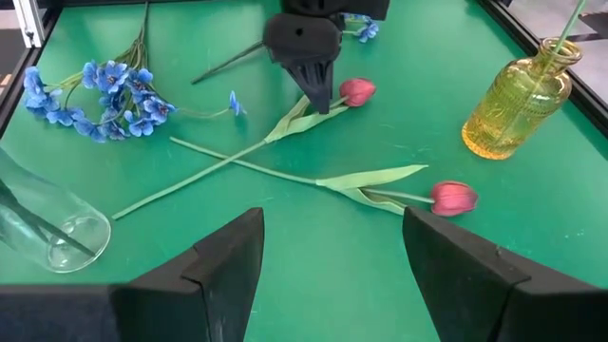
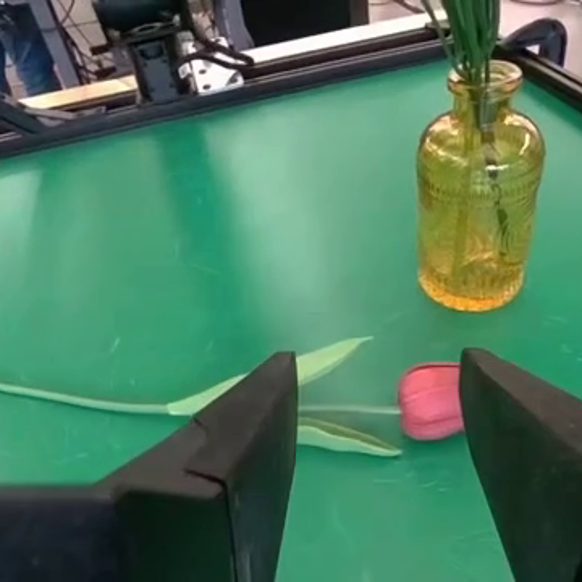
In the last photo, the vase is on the right.
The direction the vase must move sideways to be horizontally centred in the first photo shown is left.
